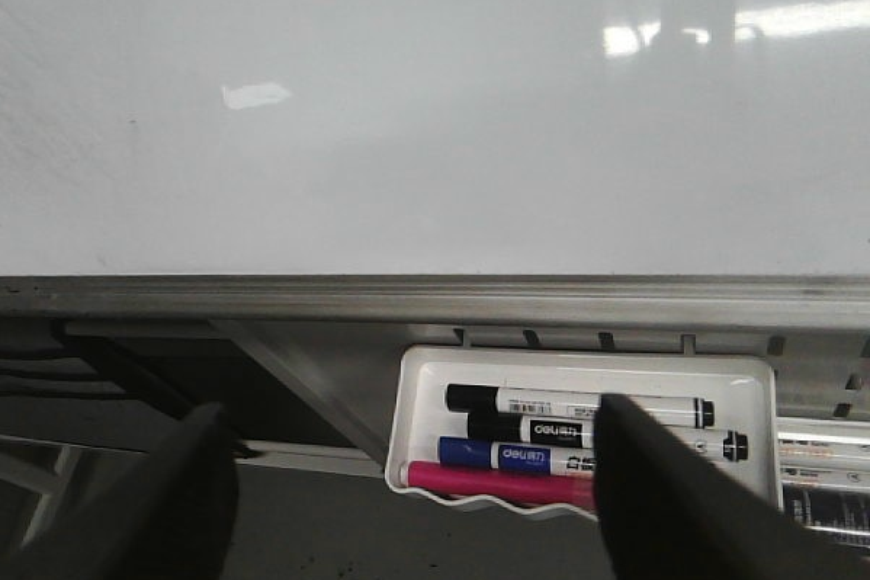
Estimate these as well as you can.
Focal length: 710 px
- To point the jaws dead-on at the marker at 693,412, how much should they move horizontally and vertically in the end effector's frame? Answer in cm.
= 14.9 right and 13.4 down
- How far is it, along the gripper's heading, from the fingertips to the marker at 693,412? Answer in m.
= 0.219
